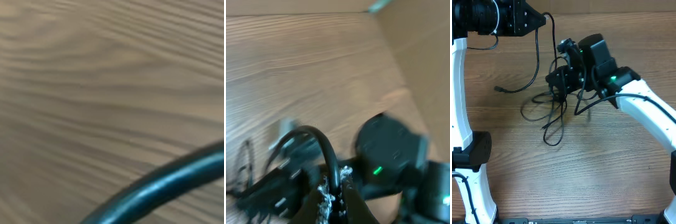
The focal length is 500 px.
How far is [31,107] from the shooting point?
352 mm

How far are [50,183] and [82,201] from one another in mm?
28

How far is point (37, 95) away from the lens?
35.4 centimetres

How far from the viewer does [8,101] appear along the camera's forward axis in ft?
1.20

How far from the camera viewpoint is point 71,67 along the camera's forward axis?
350mm

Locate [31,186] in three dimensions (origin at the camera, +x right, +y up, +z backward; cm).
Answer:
(-5.3, -4.9, -32.5)

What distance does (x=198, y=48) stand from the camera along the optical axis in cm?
31.1

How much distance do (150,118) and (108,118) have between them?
0.091ft

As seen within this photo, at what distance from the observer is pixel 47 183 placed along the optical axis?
322 millimetres

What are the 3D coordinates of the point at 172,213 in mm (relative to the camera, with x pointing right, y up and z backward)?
(32, -56, -277)

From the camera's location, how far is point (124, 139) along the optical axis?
30.9cm

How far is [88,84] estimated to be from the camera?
338 millimetres

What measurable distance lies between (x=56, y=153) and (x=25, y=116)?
4.2 centimetres

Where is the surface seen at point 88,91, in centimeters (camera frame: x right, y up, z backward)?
(-1.6, 1.3, -33.5)

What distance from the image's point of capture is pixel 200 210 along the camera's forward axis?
0.891ft
